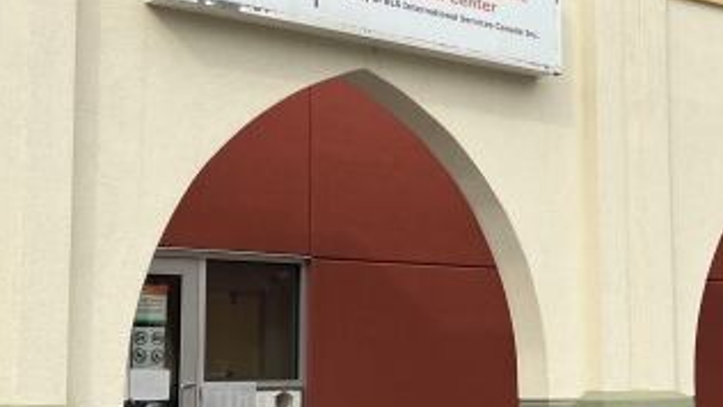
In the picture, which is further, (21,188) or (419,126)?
(419,126)

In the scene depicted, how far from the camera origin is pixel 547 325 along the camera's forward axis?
7.90 meters

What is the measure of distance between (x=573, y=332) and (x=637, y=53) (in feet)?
5.85

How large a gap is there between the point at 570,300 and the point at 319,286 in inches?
105

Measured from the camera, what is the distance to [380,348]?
412 inches

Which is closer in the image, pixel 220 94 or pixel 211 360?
pixel 220 94

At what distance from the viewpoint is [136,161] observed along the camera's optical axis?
21.9ft

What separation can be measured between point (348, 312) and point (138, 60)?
401cm

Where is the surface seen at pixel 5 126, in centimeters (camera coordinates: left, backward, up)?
(155, -624, 33)

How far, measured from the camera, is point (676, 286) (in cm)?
844

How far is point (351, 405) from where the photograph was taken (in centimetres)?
1026

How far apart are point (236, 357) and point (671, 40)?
12.6ft

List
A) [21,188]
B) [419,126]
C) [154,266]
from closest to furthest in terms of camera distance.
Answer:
[21,188], [419,126], [154,266]

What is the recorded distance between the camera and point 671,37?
8.67m

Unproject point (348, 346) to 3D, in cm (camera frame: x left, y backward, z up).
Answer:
(9, -1029, -107)

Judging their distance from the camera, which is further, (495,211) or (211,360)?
(211,360)

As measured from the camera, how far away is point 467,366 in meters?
10.9

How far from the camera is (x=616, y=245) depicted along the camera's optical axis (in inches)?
318

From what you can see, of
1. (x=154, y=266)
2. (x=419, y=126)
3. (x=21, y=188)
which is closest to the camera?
(x=21, y=188)

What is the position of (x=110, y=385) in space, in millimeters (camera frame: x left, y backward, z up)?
(1154, -6521, -848)

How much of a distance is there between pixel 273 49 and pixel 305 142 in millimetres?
3109

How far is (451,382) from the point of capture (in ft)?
35.4

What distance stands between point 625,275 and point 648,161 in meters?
0.74
